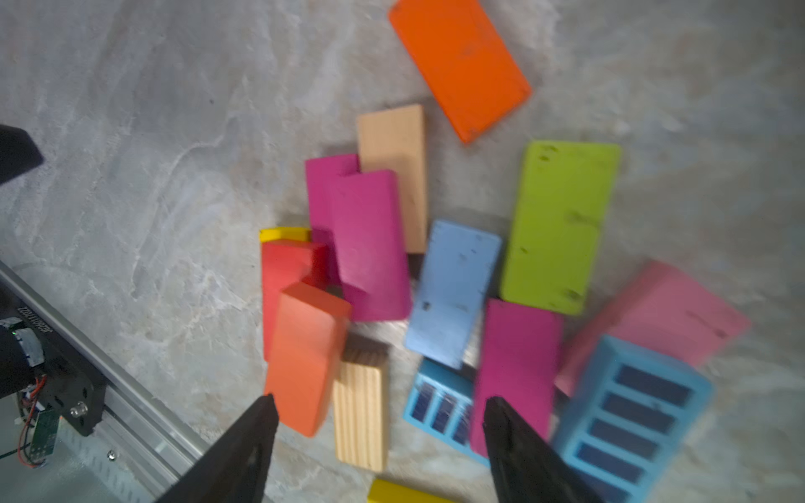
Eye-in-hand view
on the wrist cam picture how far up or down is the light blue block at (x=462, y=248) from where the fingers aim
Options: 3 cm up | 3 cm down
3 cm up

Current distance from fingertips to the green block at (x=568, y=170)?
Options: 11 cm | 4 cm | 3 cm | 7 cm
11 cm

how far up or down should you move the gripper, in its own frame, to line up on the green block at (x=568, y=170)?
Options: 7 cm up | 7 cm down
7 cm up

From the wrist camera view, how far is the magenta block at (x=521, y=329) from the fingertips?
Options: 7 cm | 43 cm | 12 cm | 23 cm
7 cm

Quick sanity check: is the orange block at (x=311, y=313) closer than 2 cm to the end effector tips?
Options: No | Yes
No

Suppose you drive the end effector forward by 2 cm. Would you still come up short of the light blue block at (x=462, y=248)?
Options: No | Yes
Yes

